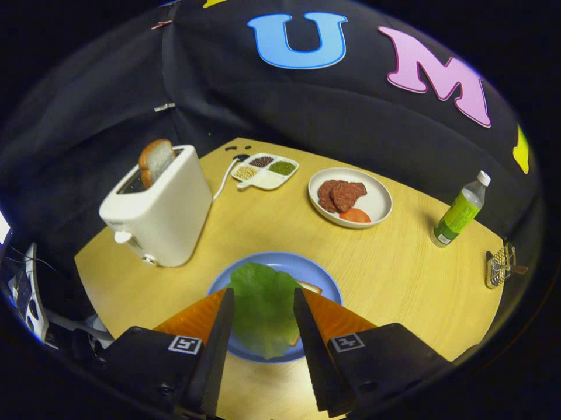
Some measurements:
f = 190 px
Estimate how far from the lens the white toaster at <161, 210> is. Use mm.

Roughly 242 mm

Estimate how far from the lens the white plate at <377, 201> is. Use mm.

Roughly 430 mm

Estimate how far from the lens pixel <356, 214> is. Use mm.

Roughly 401 mm

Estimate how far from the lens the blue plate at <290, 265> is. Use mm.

Roughly 306 mm

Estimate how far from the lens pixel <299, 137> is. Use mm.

Roughly 642 mm

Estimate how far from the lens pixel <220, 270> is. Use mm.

Roughly 317 mm

